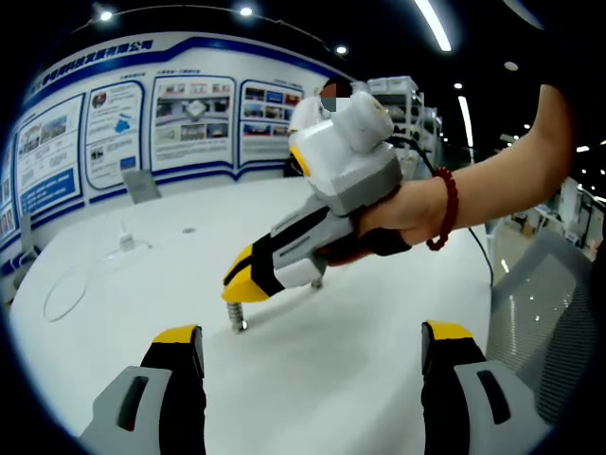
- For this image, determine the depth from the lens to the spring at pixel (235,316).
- Its depth is about 18.9cm.
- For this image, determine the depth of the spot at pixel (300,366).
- Its depth is about 16.1cm.
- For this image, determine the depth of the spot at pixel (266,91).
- Its depth is about 205.5cm.
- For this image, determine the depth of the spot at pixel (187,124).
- Its depth is about 159.5cm.
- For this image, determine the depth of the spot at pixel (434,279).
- Its depth is about 29.0cm.
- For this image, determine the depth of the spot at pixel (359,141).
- Its depth is about 11.0cm.
